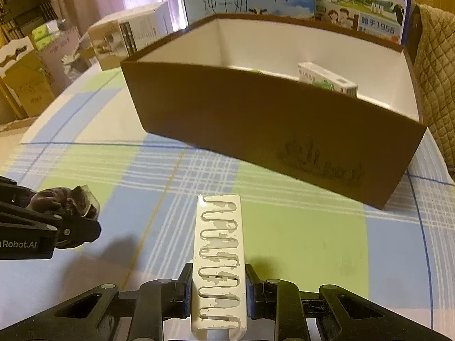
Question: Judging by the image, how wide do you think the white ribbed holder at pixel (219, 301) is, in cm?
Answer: 2.5 cm wide.

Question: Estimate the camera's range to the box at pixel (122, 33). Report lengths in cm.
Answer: Around 47.7 cm.

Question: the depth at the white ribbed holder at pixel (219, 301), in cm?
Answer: Close to 11.1 cm.

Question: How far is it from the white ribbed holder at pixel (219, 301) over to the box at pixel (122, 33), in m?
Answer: I get 0.631 m.

